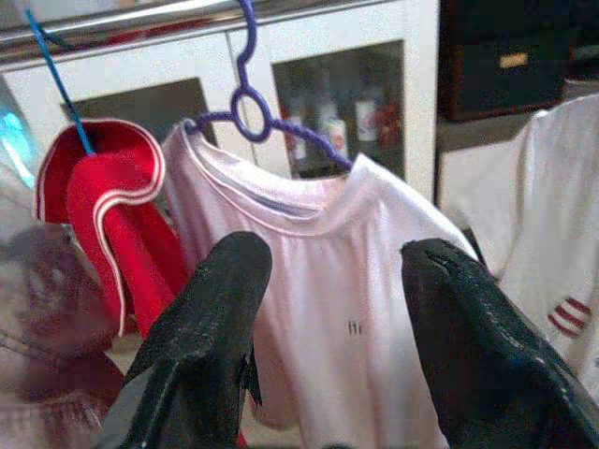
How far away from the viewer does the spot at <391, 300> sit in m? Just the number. 0.271
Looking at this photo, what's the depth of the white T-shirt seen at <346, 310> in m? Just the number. 0.305
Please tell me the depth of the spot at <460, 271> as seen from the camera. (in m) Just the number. 0.075
